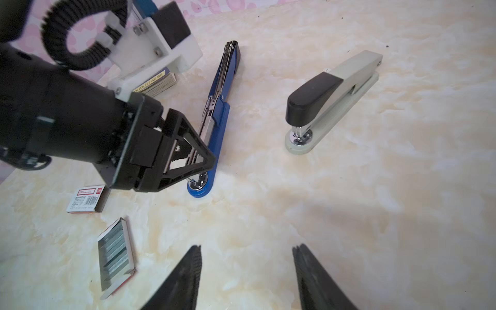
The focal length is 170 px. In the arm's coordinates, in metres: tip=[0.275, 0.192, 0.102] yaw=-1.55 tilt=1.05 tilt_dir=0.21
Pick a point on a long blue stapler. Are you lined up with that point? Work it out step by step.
Long blue stapler: at (216, 112)
Where the gripper would land, going straight down: (275, 261)
Error right in the picture ≈ -0.068 m
Error up in the picture ≈ 0.186 m
Picture right, in the arm's axes = (cos(yaw), sin(yaw)) = (cos(-1.55), sin(-1.55)) = (0.021, -1.000)
Picture up, in the arm's axes = (-sin(yaw), cos(yaw)) = (1.000, 0.021)
Move = error right × picture right + error up × picture up = -0.068 × (0.021, -1.000) + 0.186 × (1.000, 0.021) = (0.185, 0.072) m
New position = tip + move = (0.275, 0.192) + (0.185, 0.072) = (0.460, 0.264) m
Distance to move = √(0.185² + 0.072²) = 0.199 m
Lined up (within 0.02 m)? 0.199 ≥ 0.02, so no
